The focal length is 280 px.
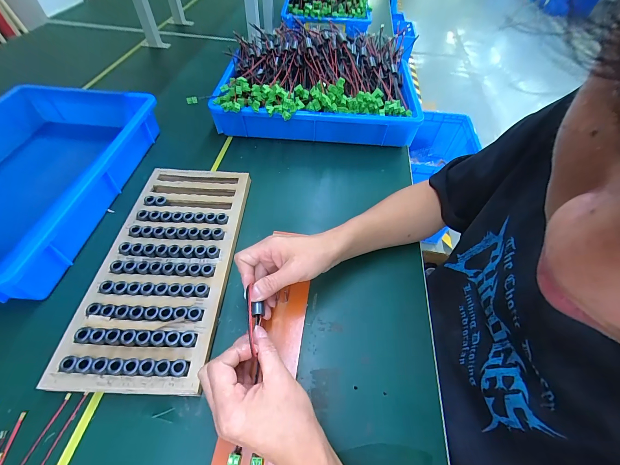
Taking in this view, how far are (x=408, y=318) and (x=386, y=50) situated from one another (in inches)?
24.78

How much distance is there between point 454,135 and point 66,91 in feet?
4.278

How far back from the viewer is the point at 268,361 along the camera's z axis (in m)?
0.286

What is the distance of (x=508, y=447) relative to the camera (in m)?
0.268

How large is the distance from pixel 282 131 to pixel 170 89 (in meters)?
0.255

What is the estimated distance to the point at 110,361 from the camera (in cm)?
31.8

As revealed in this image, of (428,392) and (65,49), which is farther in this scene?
(65,49)

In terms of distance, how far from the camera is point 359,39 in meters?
0.659

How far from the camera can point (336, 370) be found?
351mm

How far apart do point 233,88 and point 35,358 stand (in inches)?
20.82

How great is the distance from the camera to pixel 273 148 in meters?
0.590

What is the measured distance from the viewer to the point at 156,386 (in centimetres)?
31.6

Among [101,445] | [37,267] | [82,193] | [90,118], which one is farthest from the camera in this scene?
[90,118]

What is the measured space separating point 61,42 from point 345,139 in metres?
1.055

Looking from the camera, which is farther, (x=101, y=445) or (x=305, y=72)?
(x=305, y=72)

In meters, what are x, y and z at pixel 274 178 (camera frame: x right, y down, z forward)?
(-0.071, -0.107, 0.557)

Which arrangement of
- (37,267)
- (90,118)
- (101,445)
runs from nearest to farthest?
(101,445), (37,267), (90,118)

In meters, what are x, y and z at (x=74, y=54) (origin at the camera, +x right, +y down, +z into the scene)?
(-0.819, -0.619, 0.979)

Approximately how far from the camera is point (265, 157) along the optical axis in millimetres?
569

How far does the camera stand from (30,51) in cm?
96.6

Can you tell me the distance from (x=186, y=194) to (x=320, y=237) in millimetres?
259

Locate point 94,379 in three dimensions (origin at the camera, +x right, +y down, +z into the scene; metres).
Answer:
(-0.241, 0.164, 0.314)

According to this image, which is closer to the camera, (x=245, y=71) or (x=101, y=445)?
(x=101, y=445)
